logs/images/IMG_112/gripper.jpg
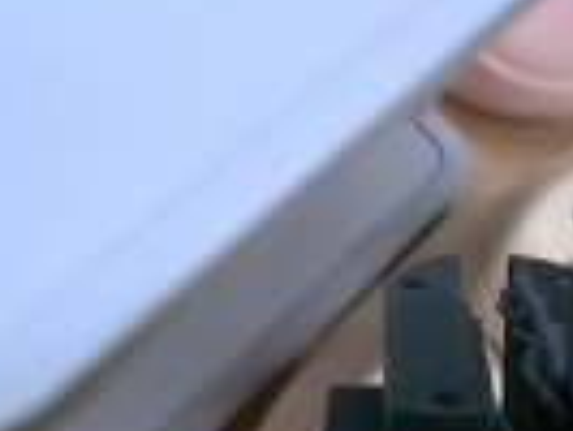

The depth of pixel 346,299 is 31 cm.
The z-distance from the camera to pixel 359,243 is 32 cm.
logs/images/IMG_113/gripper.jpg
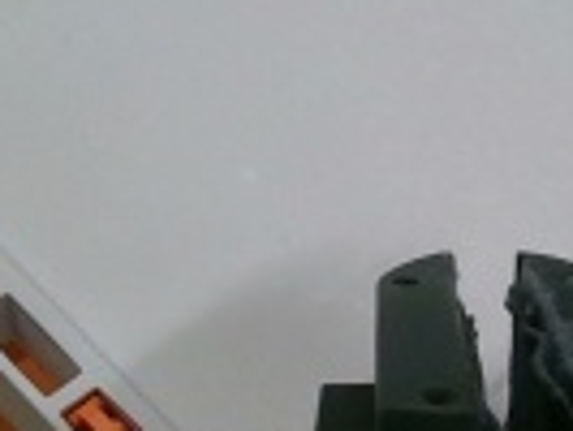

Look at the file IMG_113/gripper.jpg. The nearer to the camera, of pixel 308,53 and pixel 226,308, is pixel 226,308.
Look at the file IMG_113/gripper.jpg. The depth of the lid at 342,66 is 13 cm.
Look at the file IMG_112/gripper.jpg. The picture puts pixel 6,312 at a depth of 11 cm.
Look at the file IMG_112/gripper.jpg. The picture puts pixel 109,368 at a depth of 11 cm.
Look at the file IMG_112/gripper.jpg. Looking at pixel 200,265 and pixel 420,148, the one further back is pixel 420,148.
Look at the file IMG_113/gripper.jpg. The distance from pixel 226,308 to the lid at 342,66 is 4 cm.
